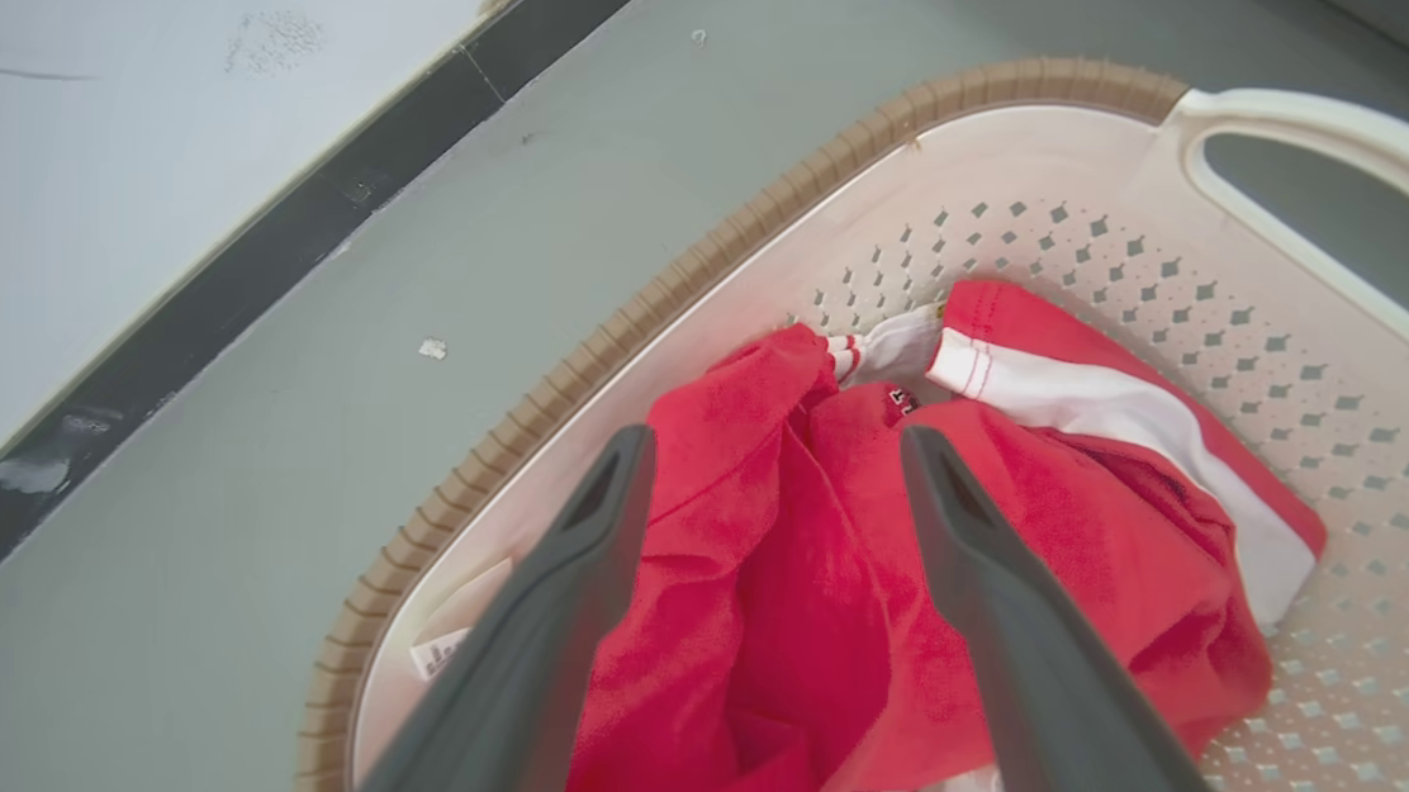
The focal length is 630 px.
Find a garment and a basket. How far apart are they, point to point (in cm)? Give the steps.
Garment: pixel (783, 698), depth: about 14.7 cm
Basket: pixel (1025, 175), depth: about 18.7 cm
Gap in the image plane: about 15.4 cm
Depth gap = 18.7 - 14.7 = 4.0 cm
Total distance = sqrt(gap in the image plane^2 + depth gap^2) = sqrt(15.4^2 + 4.0^2) = 15.9 cm
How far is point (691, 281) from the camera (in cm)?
16.4
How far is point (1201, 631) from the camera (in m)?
0.186
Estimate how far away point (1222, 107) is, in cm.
14.6
